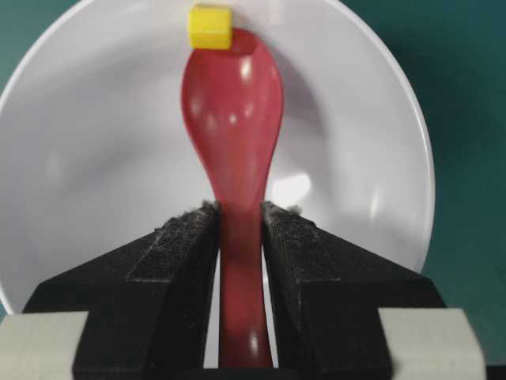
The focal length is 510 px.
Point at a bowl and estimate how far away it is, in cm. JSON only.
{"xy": [95, 159], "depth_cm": 21.2}
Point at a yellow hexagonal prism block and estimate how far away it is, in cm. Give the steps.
Pixel: (210, 27)
Edges: (187, 26), (232, 26)
Apparent size = 232 − 187 = 45 px
Actual size ≈ 1.6 cm
Depth = focal length × actual size ÷ apparent size = 510 × 1.6 ÷ 45 = 18.1 cm
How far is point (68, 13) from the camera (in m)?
0.181
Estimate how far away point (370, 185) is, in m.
0.188
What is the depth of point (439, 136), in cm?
22.8
